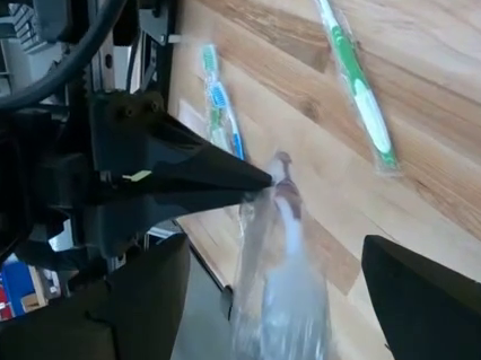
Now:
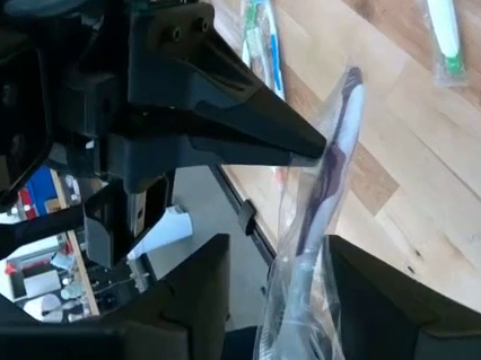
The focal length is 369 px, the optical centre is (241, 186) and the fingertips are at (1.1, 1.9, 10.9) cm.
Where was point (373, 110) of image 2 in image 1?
[329, 198]
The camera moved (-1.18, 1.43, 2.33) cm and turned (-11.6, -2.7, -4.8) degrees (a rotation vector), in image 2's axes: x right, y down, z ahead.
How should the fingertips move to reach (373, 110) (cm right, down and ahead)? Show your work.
In image 1: (329, 198)
Lens distortion: small
With the camera's turn undone = (329, 198) rotated by (11.6, 2.7, 4.8) degrees = (351, 131)
Parallax in x = 351 - 373 = -22 px
Pixels from centre = 351 - 241 = 110 px
Depth = (focal length · move right - pixels from centre · move ahead) / parallax = (369 · (-1.18) - 110 · 2.33) / (-22) = (-435.42 - 256.3) / (-22) = -691.72 / (-22) = 31.4 cm
Right of the camera = (x - centre x) · depth / focal length = (373 - 241) · 31.4 / 369 = 11.2 cm
Down from the camera = (y - centre y) · depth / focal length = (110 - 186) · 31.4 / 369 = -6.5 cm
Offset = (right, down, depth) - fingertips = (11.2, -6.5, 31.4) - (1.1, 1.9, 10.9) = (10.1, -8.4, 20.5) cm
Would closing now pinch that exact spot? no
